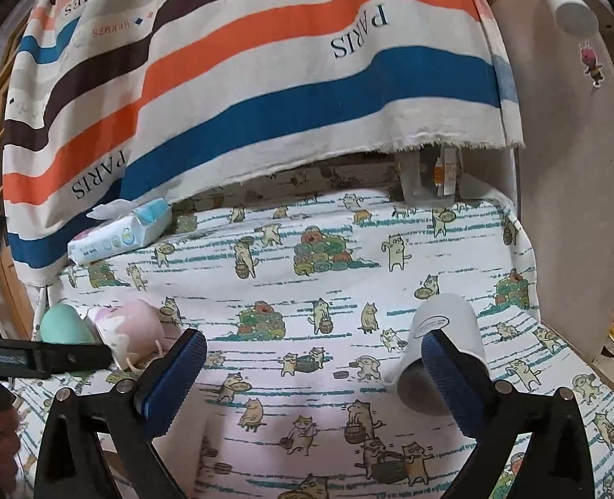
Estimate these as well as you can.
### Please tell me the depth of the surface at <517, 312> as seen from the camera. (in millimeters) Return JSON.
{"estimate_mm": 280}

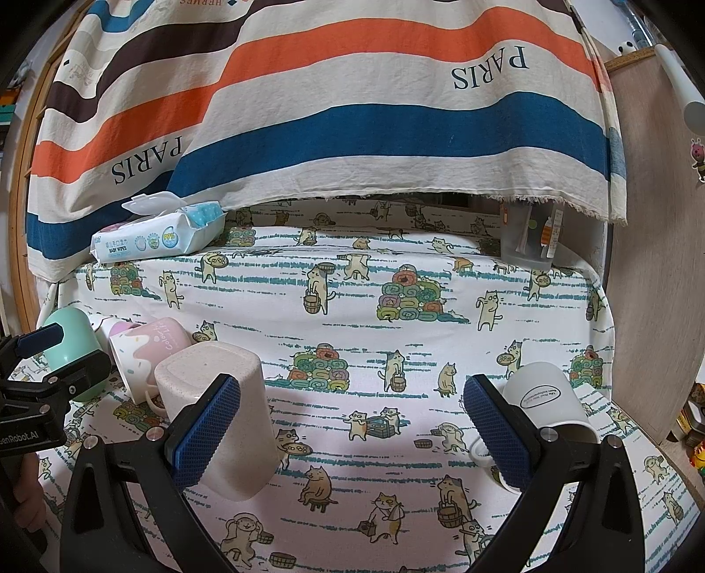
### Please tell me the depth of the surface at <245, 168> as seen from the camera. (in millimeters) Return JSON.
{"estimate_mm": 327}

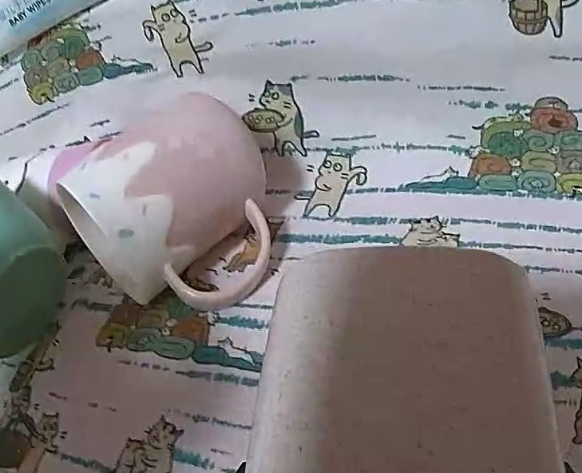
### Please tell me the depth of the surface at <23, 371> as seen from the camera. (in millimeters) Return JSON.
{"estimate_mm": 255}

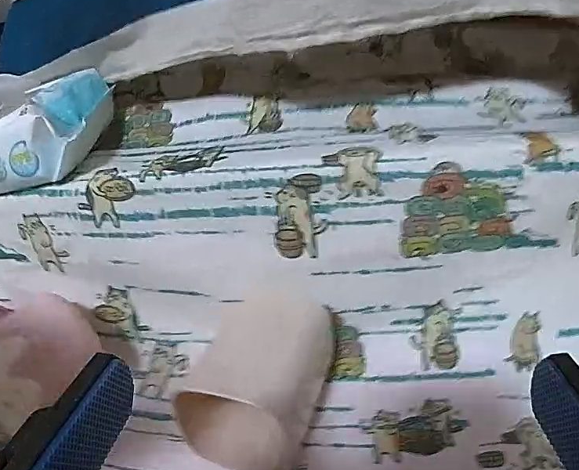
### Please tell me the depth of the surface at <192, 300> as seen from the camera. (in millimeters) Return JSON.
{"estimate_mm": 342}

